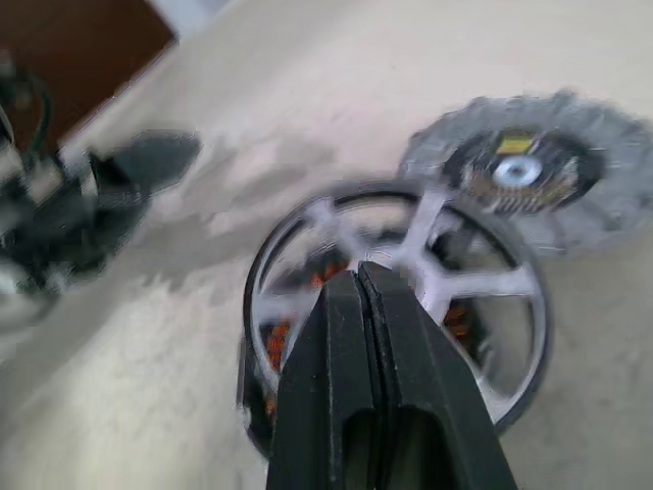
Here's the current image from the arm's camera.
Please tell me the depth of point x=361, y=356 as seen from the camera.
6.5 cm
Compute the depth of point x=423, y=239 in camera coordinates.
12.3 cm
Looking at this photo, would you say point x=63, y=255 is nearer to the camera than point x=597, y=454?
no
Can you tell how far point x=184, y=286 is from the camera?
22.7 cm
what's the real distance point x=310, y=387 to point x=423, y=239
7.3 cm
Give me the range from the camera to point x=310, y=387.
6.3 cm
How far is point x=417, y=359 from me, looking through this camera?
6.4 cm
